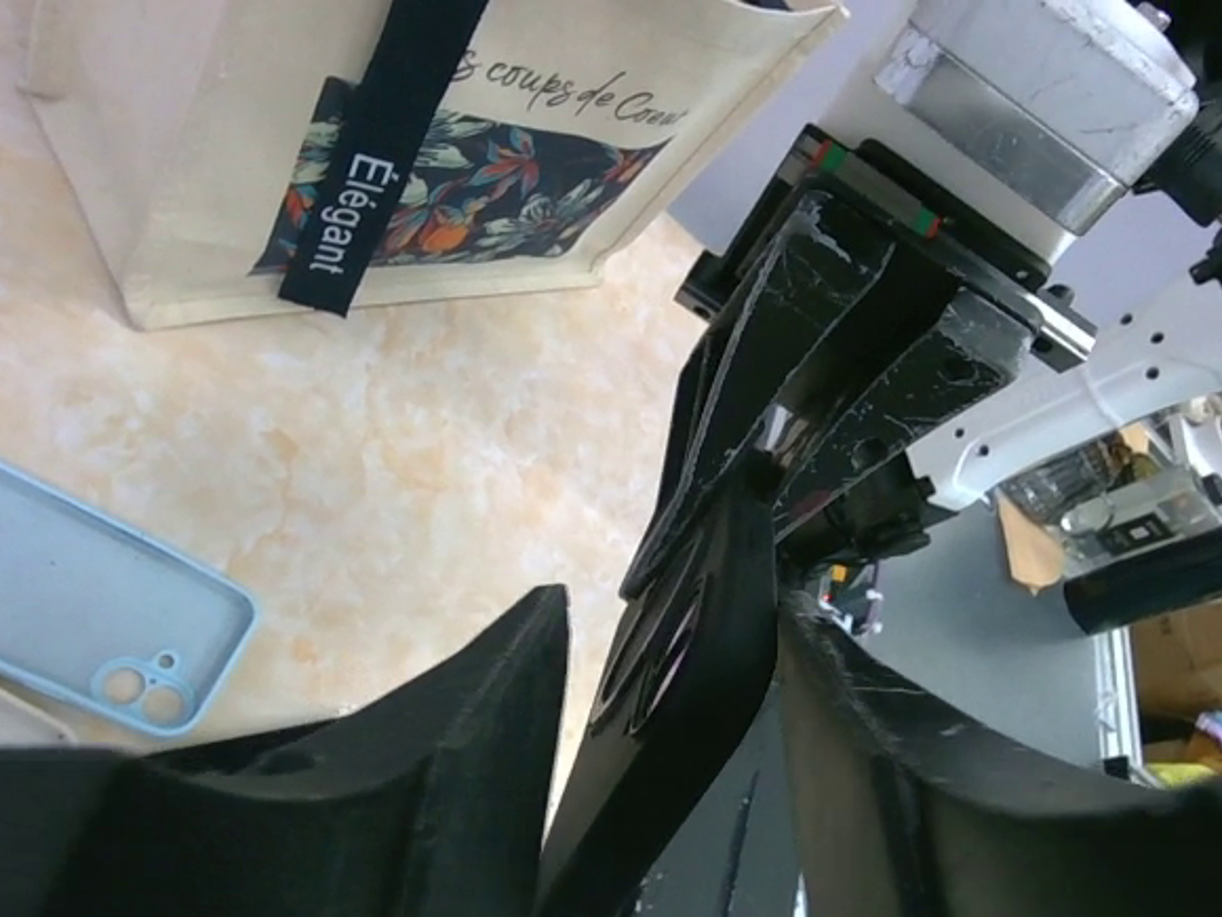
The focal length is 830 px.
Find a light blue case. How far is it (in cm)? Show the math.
Position in the image: (95, 616)
Edges: (41, 689), (124, 523)
Apparent size = √((124 − 41)² + (689 − 523)²) = 186 px
Real size ≈ 7.9 cm
Depth = focal length × real size / apparent size = 830 × 7.9 / 186 = 35.3 cm
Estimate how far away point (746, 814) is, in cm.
8.4
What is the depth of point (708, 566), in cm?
16.4
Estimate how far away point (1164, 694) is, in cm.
263.6
